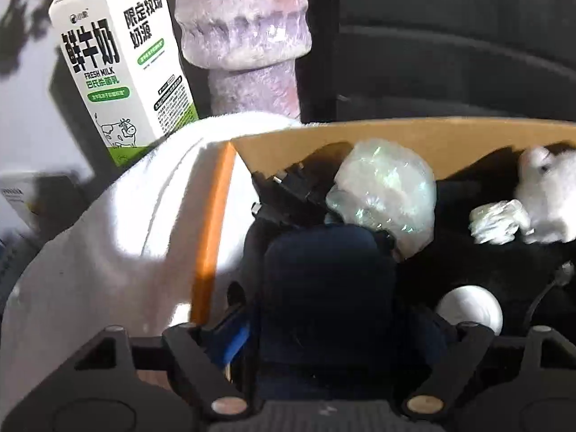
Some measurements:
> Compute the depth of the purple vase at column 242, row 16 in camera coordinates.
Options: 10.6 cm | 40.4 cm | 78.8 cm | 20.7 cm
20.7 cm
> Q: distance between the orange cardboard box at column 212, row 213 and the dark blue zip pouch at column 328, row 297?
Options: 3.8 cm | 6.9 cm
6.9 cm
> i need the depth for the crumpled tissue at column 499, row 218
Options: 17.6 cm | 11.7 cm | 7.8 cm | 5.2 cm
17.6 cm
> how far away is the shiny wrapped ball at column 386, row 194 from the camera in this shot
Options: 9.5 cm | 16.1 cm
16.1 cm
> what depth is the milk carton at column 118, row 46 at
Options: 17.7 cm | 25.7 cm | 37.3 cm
17.7 cm
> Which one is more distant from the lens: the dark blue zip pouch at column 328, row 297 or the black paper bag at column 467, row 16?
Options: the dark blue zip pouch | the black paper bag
the black paper bag
